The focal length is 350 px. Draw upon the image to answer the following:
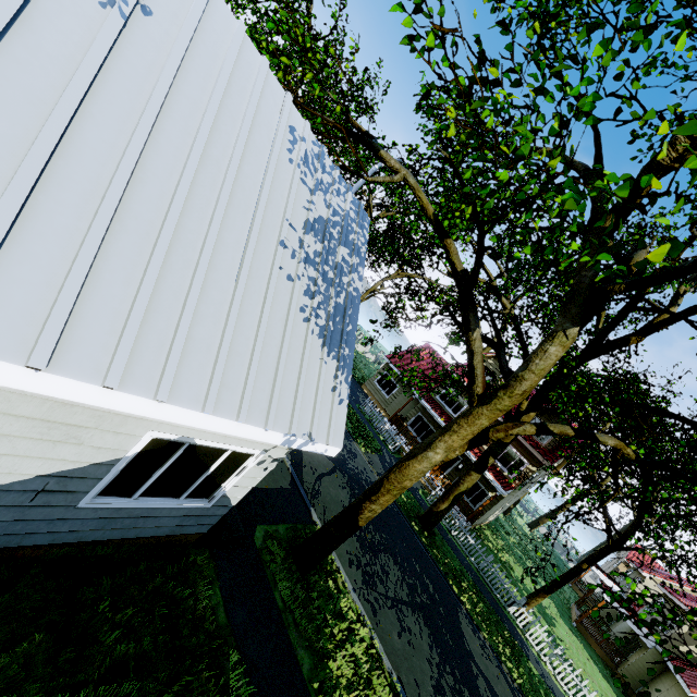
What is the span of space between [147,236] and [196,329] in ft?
3.14

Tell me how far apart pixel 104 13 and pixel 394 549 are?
14417 millimetres

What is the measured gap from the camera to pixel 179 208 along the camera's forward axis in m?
3.46

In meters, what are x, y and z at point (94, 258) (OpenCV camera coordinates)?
(-2.06, -0.73, 2.82)

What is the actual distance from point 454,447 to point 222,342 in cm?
510

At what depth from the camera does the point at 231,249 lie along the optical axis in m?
4.07

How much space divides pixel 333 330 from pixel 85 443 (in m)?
3.61

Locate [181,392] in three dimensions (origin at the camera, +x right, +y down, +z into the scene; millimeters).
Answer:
(-1626, 429, 3391)

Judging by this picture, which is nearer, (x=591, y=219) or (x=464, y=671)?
(x=591, y=219)

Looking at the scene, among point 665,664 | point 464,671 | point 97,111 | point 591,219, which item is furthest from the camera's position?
point 665,664

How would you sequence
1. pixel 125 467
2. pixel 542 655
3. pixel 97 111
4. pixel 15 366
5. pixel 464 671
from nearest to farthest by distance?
pixel 15 366 < pixel 97 111 < pixel 125 467 < pixel 464 671 < pixel 542 655

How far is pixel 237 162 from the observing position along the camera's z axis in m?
4.20

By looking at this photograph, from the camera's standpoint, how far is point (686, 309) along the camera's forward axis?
13266 millimetres

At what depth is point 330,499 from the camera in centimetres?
1170

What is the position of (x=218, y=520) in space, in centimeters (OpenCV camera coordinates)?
(-232, 306, 621)

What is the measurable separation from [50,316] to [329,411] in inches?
150

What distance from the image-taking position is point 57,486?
3.83m

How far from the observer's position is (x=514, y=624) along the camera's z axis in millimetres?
15773

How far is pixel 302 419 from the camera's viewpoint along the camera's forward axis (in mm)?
4980

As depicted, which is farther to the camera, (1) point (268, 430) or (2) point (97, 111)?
(1) point (268, 430)

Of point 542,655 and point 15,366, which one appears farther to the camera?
point 542,655

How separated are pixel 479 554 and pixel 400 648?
12.8 metres

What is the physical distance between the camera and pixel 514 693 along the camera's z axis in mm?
11492
